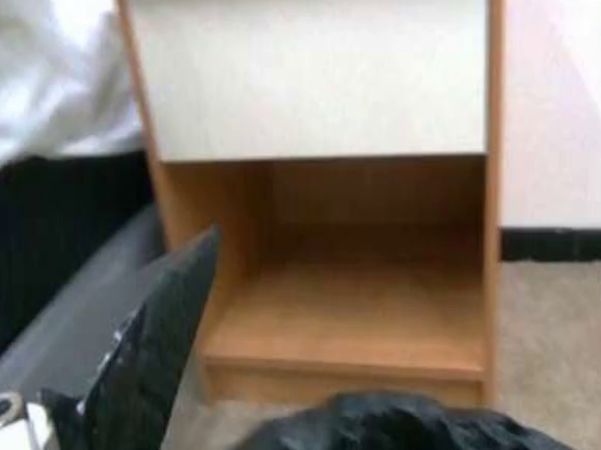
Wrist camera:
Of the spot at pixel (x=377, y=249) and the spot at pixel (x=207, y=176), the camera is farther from the spot at pixel (x=377, y=249).
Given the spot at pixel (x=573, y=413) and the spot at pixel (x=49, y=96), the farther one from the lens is the spot at pixel (x=573, y=413).
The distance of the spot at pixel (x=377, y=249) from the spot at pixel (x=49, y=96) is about 52 centimeters.
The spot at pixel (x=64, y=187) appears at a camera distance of 60 centimeters.
